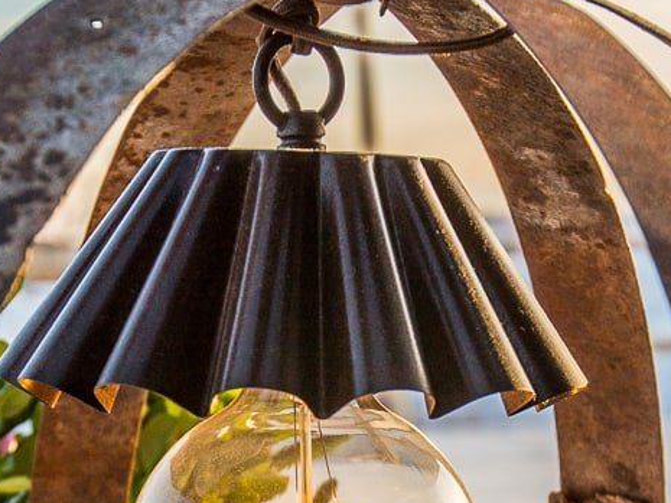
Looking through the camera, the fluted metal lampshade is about 108 centimetres away.
